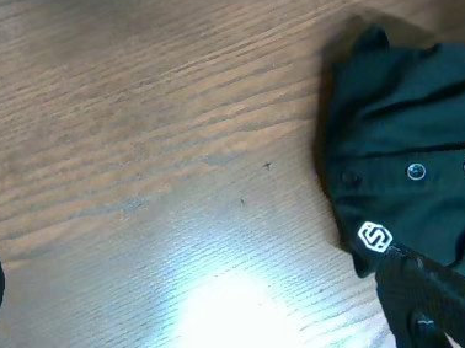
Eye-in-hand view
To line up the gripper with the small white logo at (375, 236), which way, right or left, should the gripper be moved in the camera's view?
right
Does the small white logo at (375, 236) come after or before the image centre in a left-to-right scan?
after
